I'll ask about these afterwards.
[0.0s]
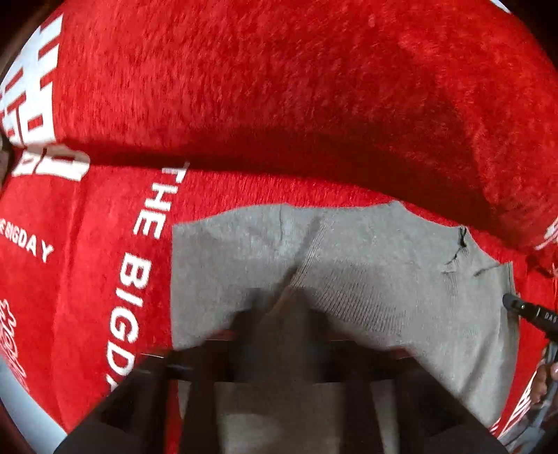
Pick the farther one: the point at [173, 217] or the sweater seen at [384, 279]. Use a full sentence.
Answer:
Between the point at [173, 217] and the sweater seen at [384, 279], the object deeper in the scene is the point at [173, 217].
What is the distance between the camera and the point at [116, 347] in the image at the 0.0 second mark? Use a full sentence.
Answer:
The point at [116, 347] in the image at the 0.0 second mark appears at a camera distance of 4.9 inches.
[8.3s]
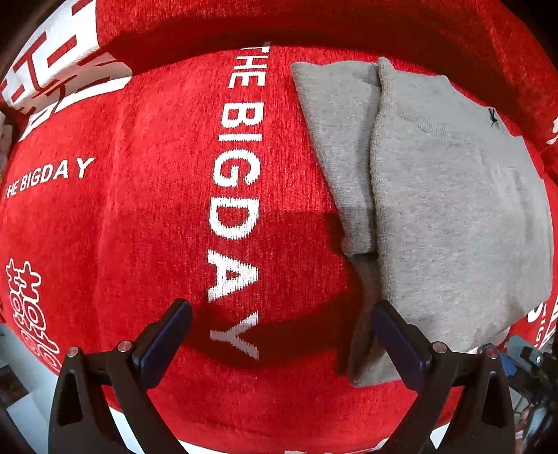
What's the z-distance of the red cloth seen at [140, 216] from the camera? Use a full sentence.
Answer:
In camera coordinates, the red cloth seen at [140, 216] has a depth of 5.2 inches.
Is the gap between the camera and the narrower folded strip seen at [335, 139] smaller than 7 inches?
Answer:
yes
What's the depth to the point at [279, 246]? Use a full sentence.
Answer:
The z-distance from the camera to the point at [279, 246] is 5.1 inches.
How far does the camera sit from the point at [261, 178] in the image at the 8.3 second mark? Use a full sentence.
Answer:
Relative to the camera, the point at [261, 178] in the image at the 8.3 second mark sits at a depth of 5.3 inches.
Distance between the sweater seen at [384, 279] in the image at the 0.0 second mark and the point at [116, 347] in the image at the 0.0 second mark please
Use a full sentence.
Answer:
The point at [116, 347] in the image at the 0.0 second mark lies at a distance from the sweater seen at [384, 279] in the image at the 0.0 second mark of about 9.1 inches.
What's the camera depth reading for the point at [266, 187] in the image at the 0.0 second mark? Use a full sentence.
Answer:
The depth of the point at [266, 187] in the image at the 0.0 second mark is 7.4 inches.
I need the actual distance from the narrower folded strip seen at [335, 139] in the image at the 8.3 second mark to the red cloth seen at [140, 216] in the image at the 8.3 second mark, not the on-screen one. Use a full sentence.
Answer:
The direct distance between the narrower folded strip seen at [335, 139] in the image at the 8.3 second mark and the red cloth seen at [140, 216] in the image at the 8.3 second mark works out to 5.8 inches.
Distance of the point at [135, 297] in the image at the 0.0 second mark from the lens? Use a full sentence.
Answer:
The point at [135, 297] in the image at the 0.0 second mark is at a depth of 5.7 inches.
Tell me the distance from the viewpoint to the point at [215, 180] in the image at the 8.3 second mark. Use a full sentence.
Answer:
Measured from the camera, the point at [215, 180] in the image at the 8.3 second mark is 5.3 inches away.
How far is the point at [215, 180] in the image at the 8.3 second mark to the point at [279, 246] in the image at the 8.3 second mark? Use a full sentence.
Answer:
The point at [279, 246] in the image at the 8.3 second mark lies at a distance from the point at [215, 180] in the image at the 8.3 second mark of about 2.4 inches.
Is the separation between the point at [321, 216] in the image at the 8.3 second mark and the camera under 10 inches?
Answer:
yes
